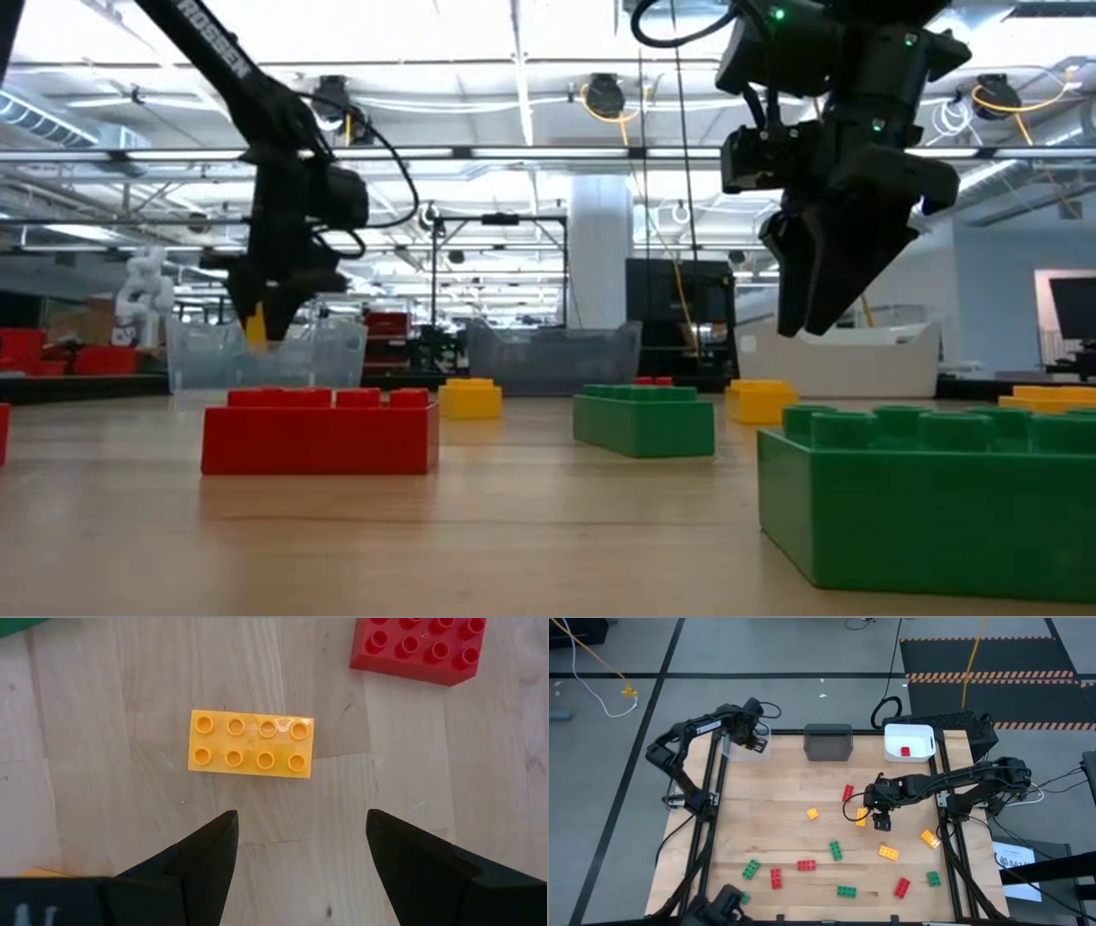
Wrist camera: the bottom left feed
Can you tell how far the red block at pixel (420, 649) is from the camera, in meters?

Close to 0.143 meters.

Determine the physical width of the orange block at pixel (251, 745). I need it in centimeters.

3.0 centimeters wide.

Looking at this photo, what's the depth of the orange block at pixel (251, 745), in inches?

Close to 5.5 inches.

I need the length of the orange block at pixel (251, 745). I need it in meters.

0.062 meters or so.

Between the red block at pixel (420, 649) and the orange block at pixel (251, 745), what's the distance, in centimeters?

They're about 10.2 centimeters apart.

